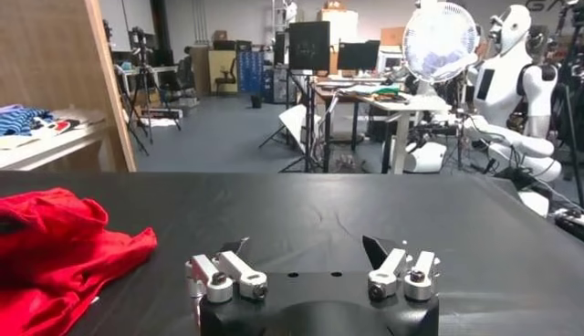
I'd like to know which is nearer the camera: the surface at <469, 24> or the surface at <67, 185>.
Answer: The surface at <67, 185>.
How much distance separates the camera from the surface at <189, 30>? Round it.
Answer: 6.6 metres.
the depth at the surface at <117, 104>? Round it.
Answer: 1.0 metres.
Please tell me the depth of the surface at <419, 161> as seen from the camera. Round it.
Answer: 2.7 metres.
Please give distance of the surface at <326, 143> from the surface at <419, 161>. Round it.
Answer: 0.9 metres.
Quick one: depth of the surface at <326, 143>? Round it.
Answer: 2.3 metres.
